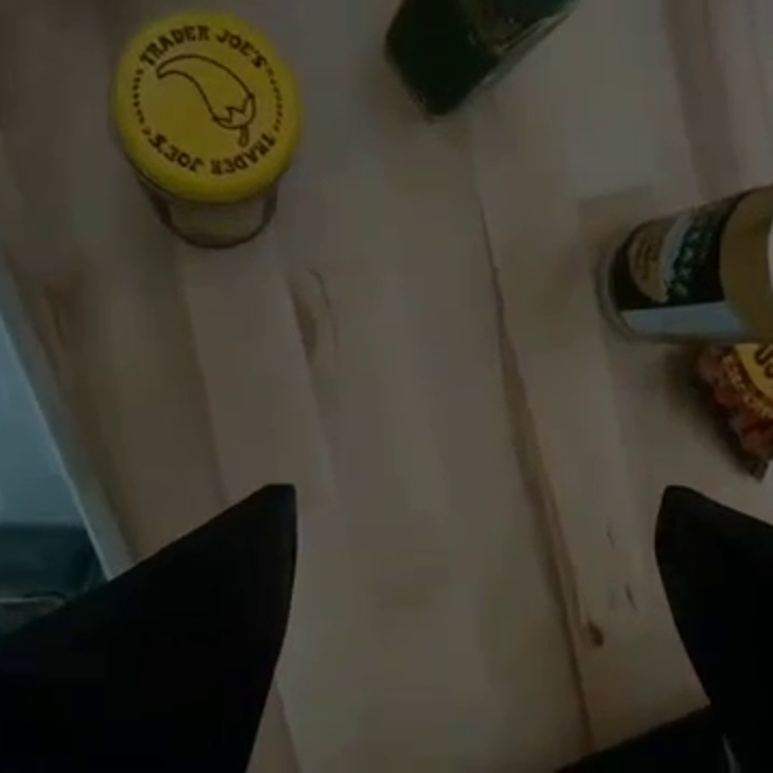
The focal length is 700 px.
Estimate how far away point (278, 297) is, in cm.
29.3
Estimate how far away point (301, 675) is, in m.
0.305
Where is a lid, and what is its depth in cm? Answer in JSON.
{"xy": [207, 106], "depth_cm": 17.9}
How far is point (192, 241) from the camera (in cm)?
27.7
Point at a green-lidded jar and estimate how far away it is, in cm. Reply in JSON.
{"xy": [454, 39], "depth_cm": 24.6}
